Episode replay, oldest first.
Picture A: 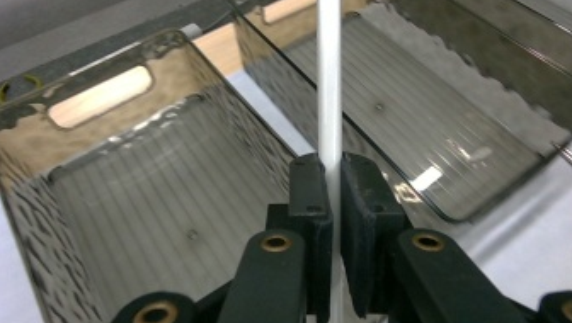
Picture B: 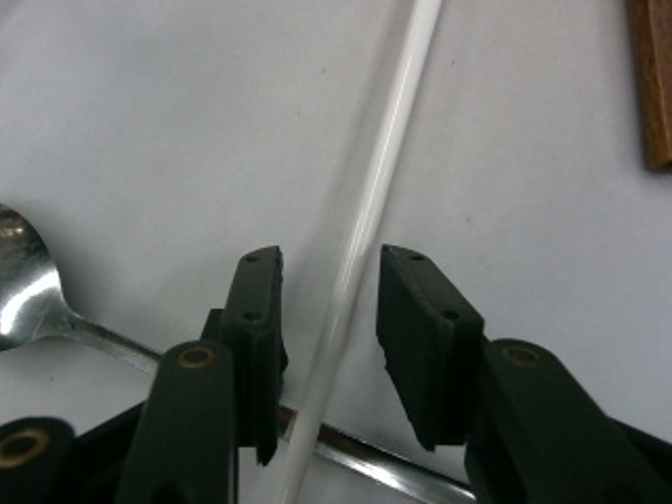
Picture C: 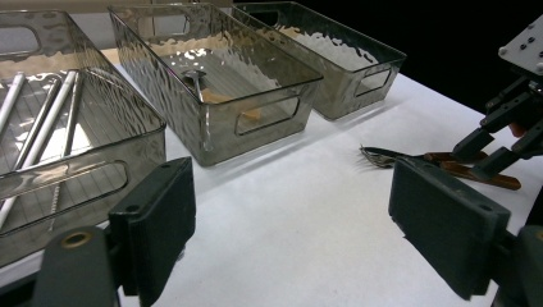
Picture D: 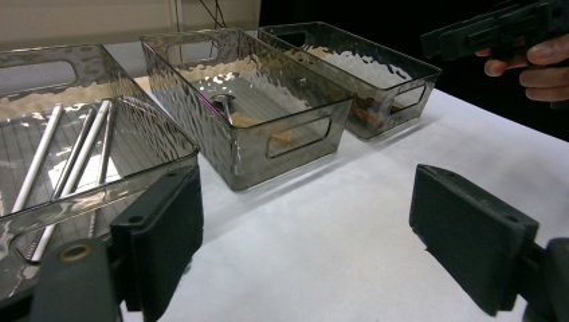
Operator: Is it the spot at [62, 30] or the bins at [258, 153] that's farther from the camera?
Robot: The spot at [62, 30].
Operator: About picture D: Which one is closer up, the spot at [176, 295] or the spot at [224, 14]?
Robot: I'd say the spot at [176, 295].
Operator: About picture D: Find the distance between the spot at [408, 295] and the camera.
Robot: Estimated at 22.6 cm.
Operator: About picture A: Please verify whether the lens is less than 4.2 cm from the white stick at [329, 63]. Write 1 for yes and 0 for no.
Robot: 0
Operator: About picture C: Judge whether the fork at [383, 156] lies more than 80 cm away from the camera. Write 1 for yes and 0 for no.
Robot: 0
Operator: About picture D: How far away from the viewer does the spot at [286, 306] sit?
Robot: The camera is 21.0 cm from the spot at [286, 306].
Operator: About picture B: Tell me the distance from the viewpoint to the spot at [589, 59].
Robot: The camera is 13.3 cm from the spot at [589, 59].
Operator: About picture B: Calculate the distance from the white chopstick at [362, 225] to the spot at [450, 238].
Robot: The distance is about 2.4 cm.
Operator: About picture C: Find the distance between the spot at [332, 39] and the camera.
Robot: About 51.2 cm.
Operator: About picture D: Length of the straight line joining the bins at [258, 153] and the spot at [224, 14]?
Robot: Straight line: 102.2 cm.
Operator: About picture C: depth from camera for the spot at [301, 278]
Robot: 21.6 cm, roughly.
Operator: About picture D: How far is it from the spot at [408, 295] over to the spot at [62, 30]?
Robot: Somewhere around 106.8 cm.
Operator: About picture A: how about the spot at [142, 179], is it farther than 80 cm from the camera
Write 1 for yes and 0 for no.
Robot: 0
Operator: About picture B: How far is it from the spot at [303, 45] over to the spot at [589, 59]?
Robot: Just about 8.0 cm.
